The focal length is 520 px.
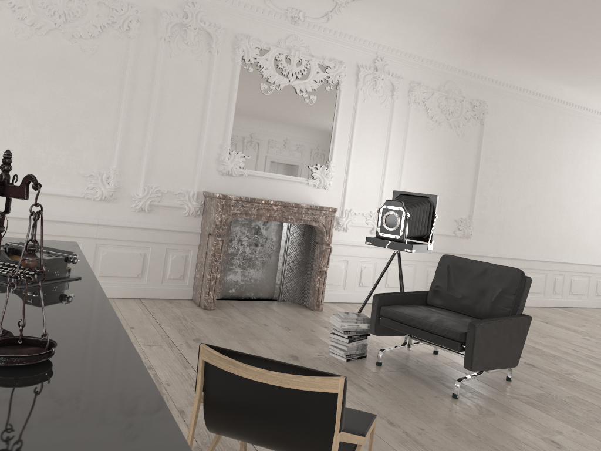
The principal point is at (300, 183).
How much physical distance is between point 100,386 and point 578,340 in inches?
264

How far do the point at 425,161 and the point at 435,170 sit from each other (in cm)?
24

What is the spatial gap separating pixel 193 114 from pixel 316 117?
1.58 m

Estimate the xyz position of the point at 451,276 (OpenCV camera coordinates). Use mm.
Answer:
(1388, 847, 4765)

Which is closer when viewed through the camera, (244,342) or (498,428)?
(498,428)

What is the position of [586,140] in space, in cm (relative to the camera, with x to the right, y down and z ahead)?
(497, -75, 903)

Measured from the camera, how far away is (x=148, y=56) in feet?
18.3

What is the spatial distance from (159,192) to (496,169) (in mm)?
5163

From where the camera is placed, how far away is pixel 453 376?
171 inches

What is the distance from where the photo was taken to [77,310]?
66.3 inches

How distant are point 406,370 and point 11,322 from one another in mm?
3556

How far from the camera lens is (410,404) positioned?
3605mm

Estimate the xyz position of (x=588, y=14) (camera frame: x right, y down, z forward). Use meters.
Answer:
(3.30, -1.94, 5.94)

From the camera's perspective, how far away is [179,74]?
573 cm

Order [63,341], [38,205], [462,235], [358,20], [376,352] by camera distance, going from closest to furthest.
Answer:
[38,205] → [63,341] → [376,352] → [358,20] → [462,235]

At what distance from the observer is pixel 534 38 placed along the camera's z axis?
694cm

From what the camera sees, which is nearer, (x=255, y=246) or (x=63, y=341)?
(x=63, y=341)

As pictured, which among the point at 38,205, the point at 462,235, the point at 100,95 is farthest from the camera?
the point at 462,235

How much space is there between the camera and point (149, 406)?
1058 millimetres

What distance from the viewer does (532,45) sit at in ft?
23.7

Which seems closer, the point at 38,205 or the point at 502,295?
the point at 38,205

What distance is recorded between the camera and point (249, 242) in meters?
6.32

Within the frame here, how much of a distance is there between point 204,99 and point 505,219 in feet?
16.8
